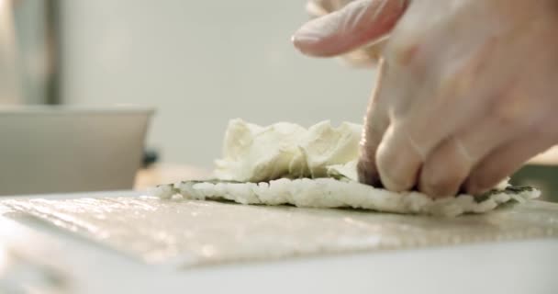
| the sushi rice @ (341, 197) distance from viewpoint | 50.3 cm |
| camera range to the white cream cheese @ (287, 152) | 56.2 cm |
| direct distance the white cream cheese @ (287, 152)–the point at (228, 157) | 5.0 cm |
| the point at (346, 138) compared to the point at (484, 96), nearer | the point at (484, 96) |
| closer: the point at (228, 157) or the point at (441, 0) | the point at (441, 0) |
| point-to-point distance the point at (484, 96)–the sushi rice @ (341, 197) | 8.3 cm |
